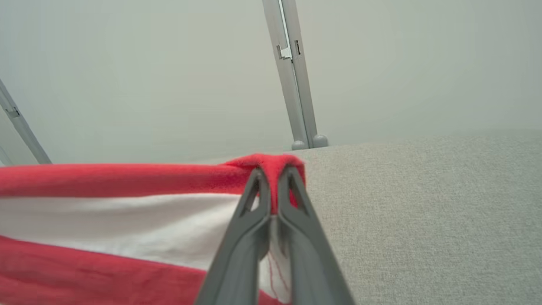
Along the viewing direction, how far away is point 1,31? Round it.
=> 0.81 metres.
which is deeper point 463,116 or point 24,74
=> Point 24,74.
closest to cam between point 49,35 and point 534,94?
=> Point 534,94.
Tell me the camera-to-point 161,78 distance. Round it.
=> 0.78 metres.
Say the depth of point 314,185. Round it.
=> 0.37 metres.
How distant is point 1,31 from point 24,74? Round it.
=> 0.13 metres.
